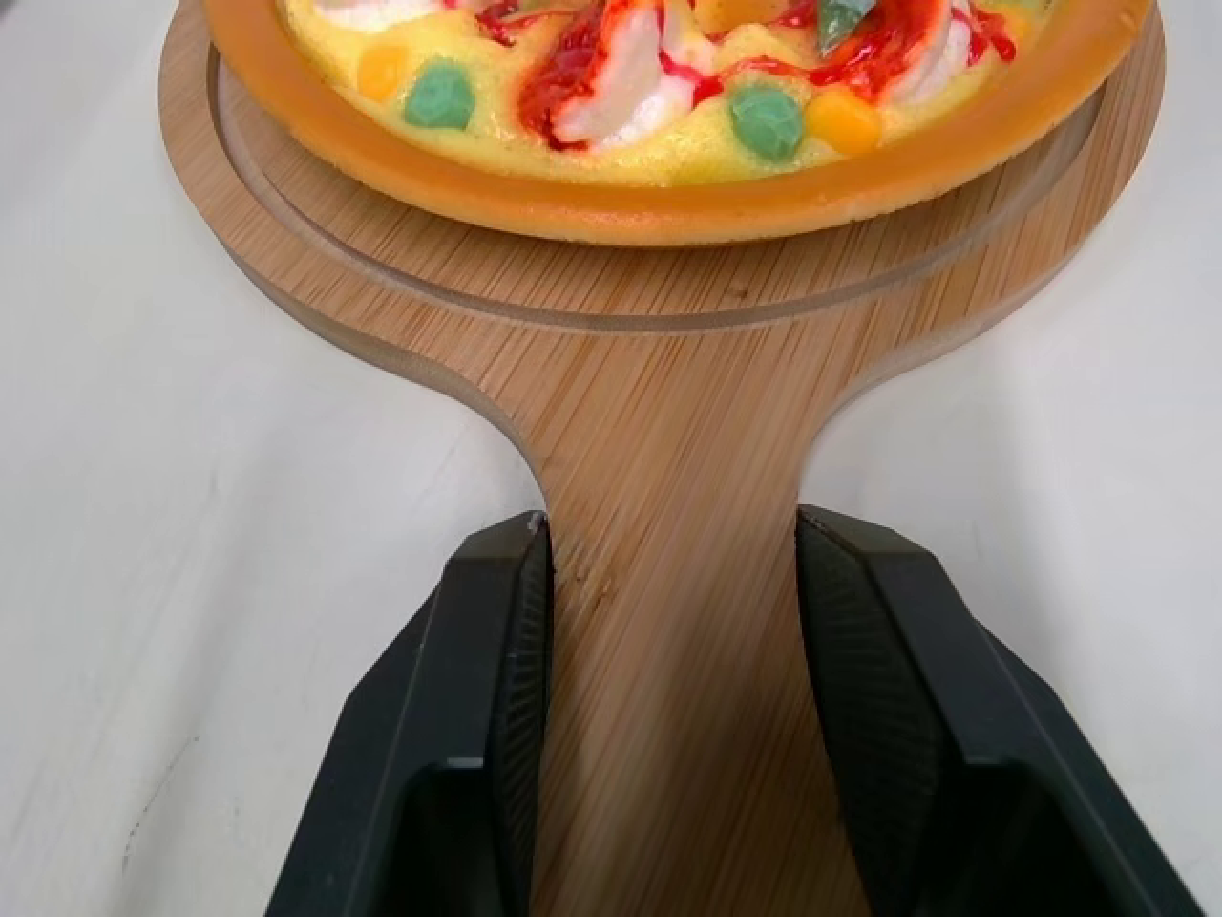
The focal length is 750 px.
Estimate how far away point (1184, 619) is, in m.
0.099
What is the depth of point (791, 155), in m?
0.102
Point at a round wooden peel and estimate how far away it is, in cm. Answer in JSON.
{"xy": [663, 383], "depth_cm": 10.6}
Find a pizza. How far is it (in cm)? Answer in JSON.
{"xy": [669, 94], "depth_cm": 10.3}
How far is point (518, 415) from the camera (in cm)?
10.4
